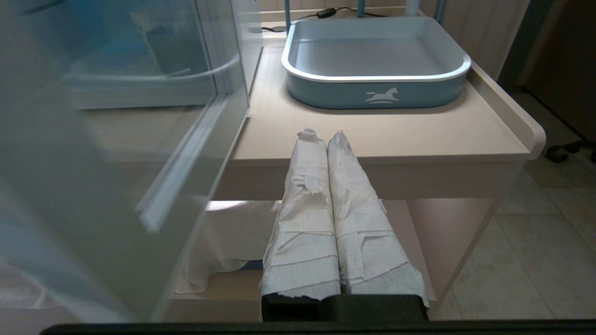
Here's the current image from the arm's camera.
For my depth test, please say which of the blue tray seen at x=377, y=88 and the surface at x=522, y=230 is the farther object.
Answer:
the surface at x=522, y=230
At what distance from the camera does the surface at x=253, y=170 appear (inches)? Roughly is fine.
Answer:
roughly 18in
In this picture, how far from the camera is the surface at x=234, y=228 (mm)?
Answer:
roughly 753mm
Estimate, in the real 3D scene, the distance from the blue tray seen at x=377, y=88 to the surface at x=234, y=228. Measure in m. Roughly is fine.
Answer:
roughly 0.48m
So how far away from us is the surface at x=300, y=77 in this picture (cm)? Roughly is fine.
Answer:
roughly 53cm
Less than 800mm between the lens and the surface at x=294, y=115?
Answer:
yes
